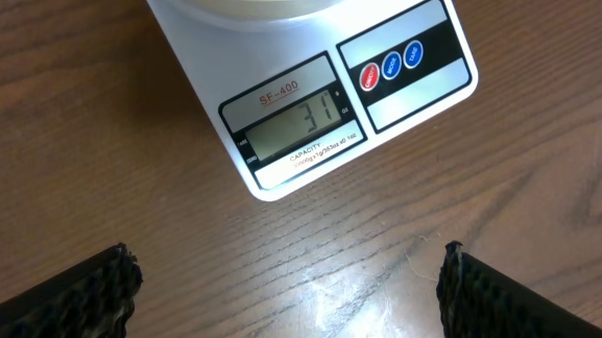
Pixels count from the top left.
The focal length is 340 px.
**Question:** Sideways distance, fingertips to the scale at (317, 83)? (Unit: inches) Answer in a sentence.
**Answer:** Laterally, the scale at (317, 83) lies away from the gripper tips by 0.6 in right.

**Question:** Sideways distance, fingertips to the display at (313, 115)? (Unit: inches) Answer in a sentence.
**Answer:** Laterally, the display at (313, 115) lies away from the gripper tips by 0.5 in right.

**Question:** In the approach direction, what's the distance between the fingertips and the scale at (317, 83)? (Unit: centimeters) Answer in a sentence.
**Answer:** The forward offset of the scale at (317, 83) from the gripper's fingertips along the gripper's pointing direction is 11.5 cm.

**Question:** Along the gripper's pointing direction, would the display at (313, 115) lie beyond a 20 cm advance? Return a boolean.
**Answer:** false

